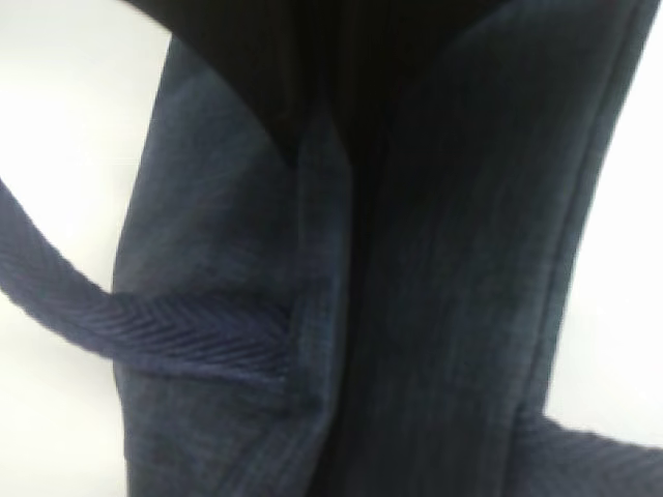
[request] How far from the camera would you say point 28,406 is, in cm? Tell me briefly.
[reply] Maybe 22.7 centimetres.
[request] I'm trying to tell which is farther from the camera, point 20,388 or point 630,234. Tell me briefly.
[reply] It's point 630,234.
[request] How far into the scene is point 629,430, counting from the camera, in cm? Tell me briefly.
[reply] Its depth is about 27.8 centimetres.
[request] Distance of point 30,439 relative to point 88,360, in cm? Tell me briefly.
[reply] 4.0 centimetres or so.
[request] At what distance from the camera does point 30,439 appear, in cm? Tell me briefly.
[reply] Depth: 22.5 centimetres.
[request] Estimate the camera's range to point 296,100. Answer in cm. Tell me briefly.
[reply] Close to 8.7 centimetres.
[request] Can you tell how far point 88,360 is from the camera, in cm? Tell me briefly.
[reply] I'd estimate 23.4 centimetres.
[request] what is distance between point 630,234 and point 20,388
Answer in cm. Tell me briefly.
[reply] Just about 32.9 centimetres.
